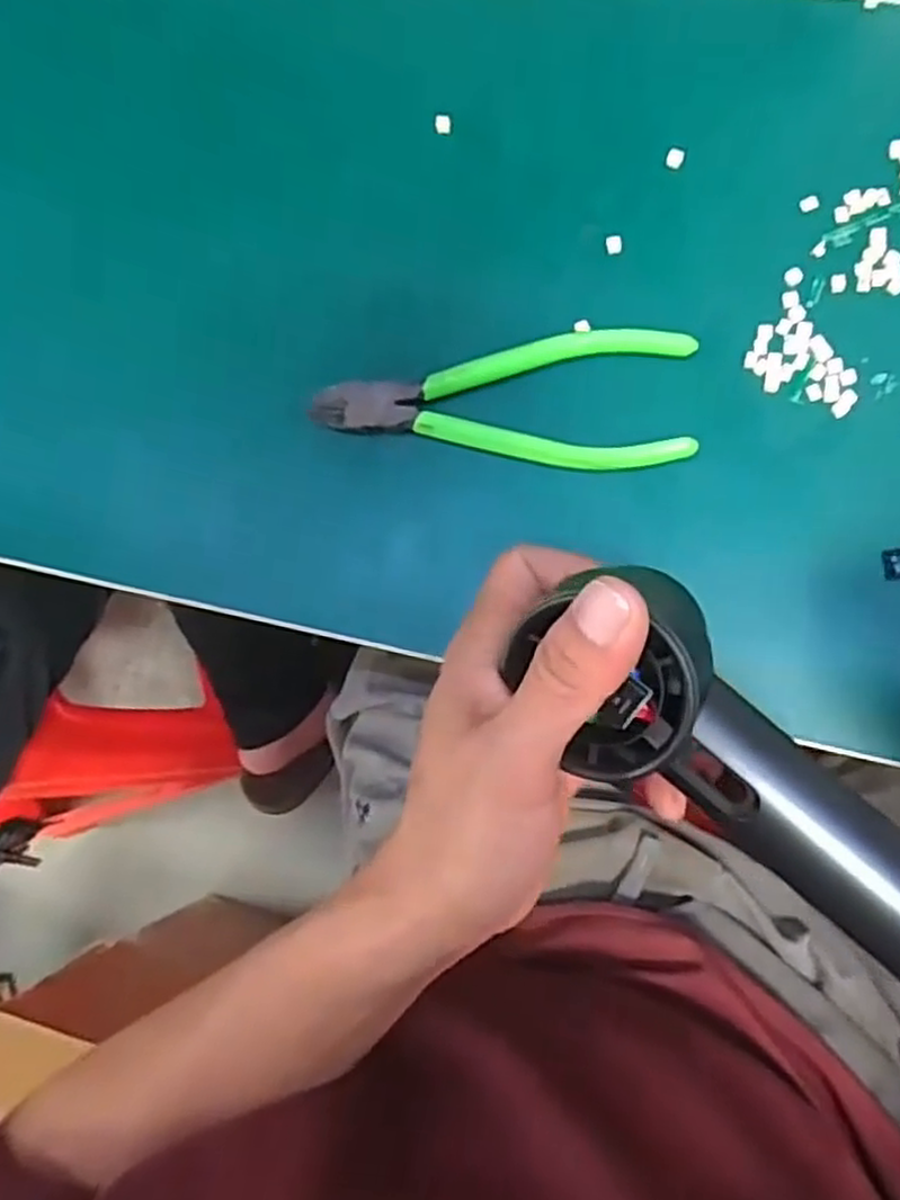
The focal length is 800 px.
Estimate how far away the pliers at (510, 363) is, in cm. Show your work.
Edge pixels: (310, 414), (698, 344)
True span across the view ≈ 15.8 cm
Span in pixels = √((698 - 310)² + (414 - 344)²) = 394 px
Depth = focal length · true span / span in pixels = 800 · 15.8 / 394 = 32.1 cm
